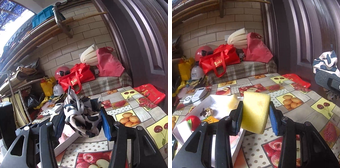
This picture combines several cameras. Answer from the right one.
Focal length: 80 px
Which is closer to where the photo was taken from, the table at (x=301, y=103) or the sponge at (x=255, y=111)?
The sponge
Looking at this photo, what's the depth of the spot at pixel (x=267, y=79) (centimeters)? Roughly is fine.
About 62cm
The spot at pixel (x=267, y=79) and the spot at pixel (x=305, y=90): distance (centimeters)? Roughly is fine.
About 31cm
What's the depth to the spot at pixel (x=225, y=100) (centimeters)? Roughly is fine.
About 35cm
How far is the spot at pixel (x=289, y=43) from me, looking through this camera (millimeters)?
About 794mm
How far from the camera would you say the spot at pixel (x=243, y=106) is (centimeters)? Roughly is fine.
About 11cm
